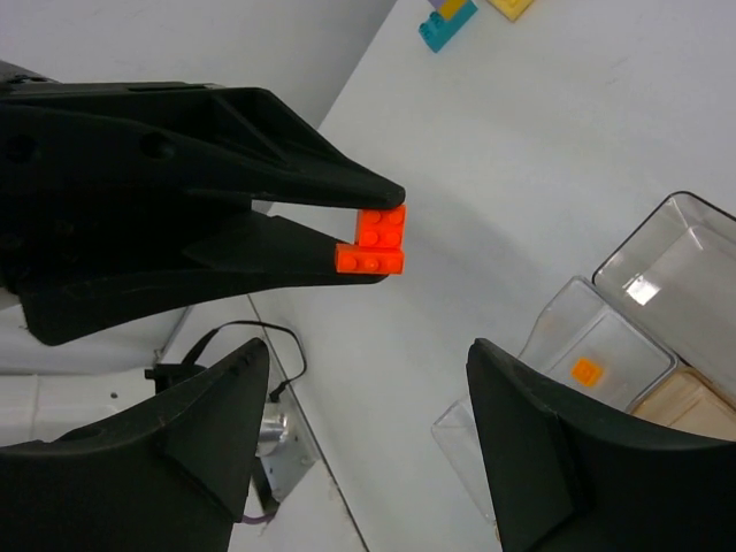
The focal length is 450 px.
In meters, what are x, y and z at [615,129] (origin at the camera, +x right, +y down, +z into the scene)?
(0.196, -0.121, 0.363)

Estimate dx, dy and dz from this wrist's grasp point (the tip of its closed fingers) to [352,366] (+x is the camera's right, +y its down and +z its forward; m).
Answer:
(-0.022, 0.075, 0.359)

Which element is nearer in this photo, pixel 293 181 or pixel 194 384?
pixel 194 384

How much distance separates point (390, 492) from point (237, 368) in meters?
0.371

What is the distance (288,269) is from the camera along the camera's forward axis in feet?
0.545

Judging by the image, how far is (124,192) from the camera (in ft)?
0.513

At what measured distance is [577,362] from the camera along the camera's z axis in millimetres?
335

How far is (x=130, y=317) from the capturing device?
160 mm

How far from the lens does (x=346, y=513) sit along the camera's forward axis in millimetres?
462

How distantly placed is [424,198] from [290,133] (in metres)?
0.326

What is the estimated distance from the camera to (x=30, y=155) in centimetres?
12.2

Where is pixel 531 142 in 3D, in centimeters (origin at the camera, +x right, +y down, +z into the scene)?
(14.6, -12.6, 41.5)

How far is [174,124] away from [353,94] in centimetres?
50.7

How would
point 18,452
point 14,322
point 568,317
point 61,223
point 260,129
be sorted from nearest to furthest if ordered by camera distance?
point 18,452 → point 61,223 → point 260,129 → point 568,317 → point 14,322

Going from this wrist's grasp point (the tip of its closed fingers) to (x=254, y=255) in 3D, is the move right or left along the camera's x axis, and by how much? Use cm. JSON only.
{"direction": "left", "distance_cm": 4.2}

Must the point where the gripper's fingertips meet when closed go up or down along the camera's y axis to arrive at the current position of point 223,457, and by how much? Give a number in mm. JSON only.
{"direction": "down", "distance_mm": 18}

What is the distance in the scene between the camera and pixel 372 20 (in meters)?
0.672

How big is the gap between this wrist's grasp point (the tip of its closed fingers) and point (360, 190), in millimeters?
53

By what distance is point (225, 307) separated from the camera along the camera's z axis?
0.725m

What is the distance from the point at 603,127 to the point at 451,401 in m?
0.269

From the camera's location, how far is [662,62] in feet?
1.146

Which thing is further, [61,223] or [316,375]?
[316,375]

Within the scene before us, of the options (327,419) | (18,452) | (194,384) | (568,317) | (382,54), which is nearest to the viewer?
(18,452)

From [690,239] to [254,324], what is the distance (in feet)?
1.755

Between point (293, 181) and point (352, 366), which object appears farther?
point (352, 366)

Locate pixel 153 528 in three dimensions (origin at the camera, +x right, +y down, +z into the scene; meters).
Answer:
(-0.035, 0.039, 0.070)

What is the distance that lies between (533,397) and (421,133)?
46.5 centimetres
